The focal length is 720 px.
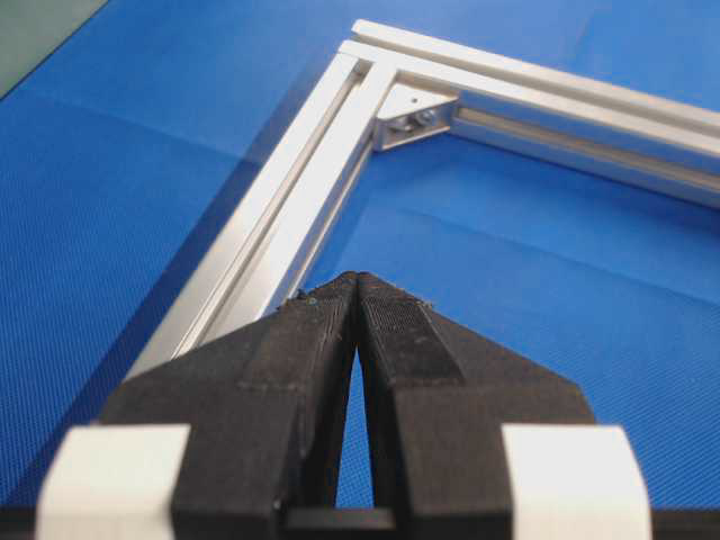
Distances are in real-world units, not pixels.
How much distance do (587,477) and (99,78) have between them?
0.335 m

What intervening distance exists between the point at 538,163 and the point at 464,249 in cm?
6.5

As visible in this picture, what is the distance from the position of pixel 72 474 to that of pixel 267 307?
179 mm

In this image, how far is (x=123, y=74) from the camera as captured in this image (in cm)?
35.0

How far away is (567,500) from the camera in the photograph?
62mm

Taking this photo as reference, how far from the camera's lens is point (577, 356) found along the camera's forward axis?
261mm

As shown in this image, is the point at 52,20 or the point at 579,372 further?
the point at 52,20

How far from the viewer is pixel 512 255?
0.948 feet

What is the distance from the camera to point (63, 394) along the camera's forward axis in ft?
0.791

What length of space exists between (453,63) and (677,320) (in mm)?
148

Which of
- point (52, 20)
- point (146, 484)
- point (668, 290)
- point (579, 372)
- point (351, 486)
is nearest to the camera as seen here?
point (146, 484)

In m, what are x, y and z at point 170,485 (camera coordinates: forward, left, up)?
(0.063, 0.016, -0.019)

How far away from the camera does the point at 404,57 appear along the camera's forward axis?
32.5 cm

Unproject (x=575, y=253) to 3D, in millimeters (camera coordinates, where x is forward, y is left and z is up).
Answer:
(291, -93, 5)

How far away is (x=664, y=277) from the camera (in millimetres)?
286

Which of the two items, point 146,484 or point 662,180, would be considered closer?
point 146,484

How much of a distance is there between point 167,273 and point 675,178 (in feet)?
0.709

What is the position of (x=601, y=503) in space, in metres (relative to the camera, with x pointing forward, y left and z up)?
(0.062, -0.022, -0.021)

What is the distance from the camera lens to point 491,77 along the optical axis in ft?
1.070

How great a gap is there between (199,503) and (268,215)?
0.700 ft

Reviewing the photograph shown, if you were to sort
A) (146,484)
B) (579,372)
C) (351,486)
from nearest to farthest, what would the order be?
(146,484)
(351,486)
(579,372)

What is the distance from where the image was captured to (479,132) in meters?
0.326
